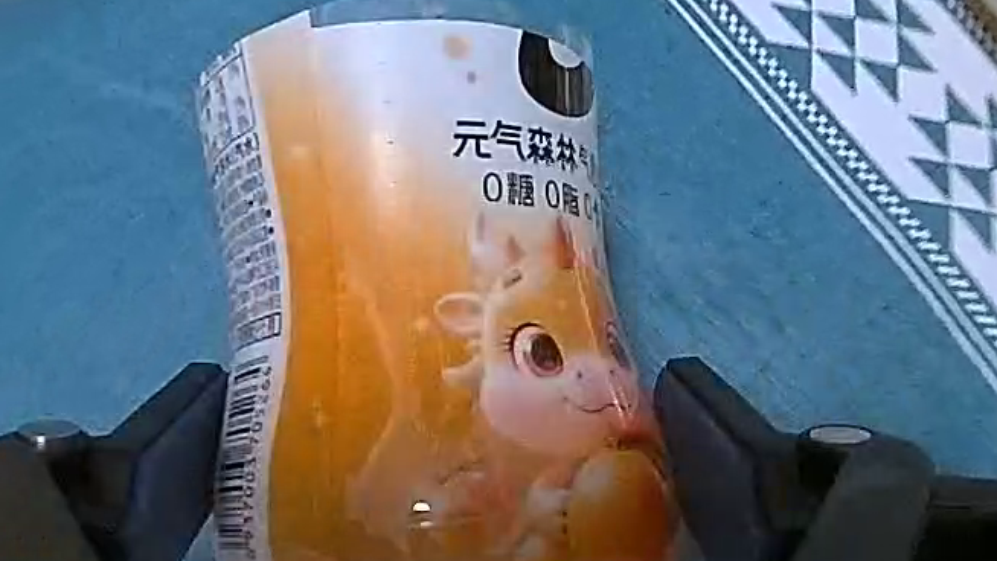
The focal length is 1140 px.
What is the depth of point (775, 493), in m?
0.103
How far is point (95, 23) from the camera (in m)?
0.262
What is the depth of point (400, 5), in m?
0.137
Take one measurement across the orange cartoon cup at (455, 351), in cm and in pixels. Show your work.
Physical span ~ 4.6 cm
Edges: (235, 359), (623, 345)
Apparent span = sqrt((623 - 235)**2 + (359 - 345)**2) = 388 px
